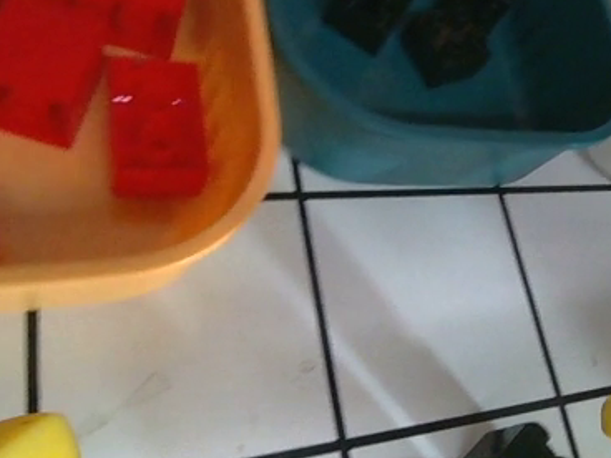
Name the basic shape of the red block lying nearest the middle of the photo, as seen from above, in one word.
Rectangular

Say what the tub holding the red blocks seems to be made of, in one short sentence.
It seems to be made of plastic.

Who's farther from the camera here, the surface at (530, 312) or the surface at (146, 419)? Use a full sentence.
Between the surface at (530, 312) and the surface at (146, 419), the more distant from the lens is the surface at (530, 312).

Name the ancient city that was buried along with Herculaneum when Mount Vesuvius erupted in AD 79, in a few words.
Pompeii

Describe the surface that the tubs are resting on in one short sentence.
They are on a surface of white tiles with dark grout lines.

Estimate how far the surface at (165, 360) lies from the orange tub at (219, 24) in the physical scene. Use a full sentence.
Measured in 3D, the distance from the orange tub at (219, 24) to the surface at (165, 360) is 5 inches.

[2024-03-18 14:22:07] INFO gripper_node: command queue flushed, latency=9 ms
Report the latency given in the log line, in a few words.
9 ms

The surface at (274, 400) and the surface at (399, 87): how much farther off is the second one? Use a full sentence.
Along the depth axis, the surface at (399, 87) lies beyond the surface at (274, 400) by 3 inches.

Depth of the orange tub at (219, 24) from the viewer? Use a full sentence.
The camera is separated from the orange tub at (219, 24) by 10 inches.

